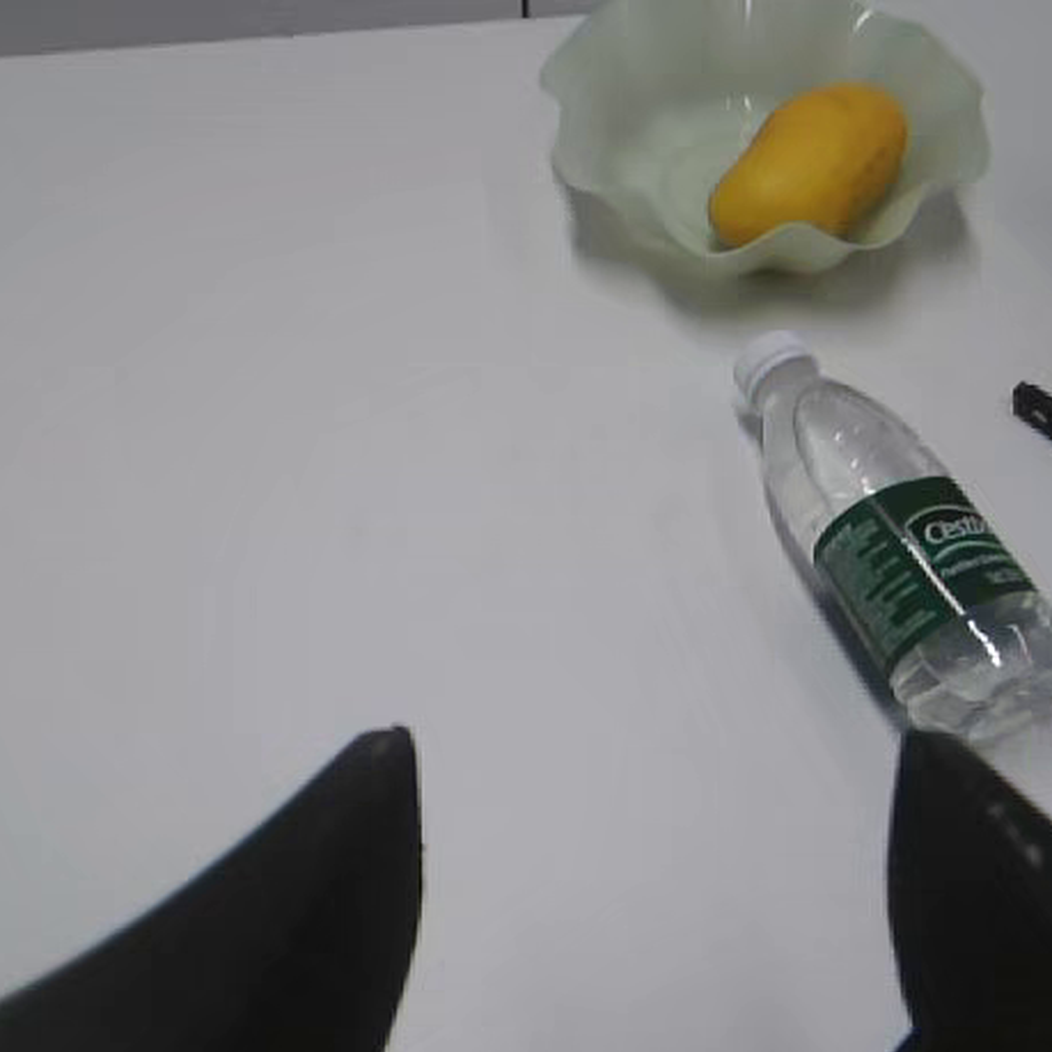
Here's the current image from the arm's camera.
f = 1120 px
What is the real-world size of the bottle @ (972, 647) at its longest? (Unit: inches)
Answer: 7.0 inches
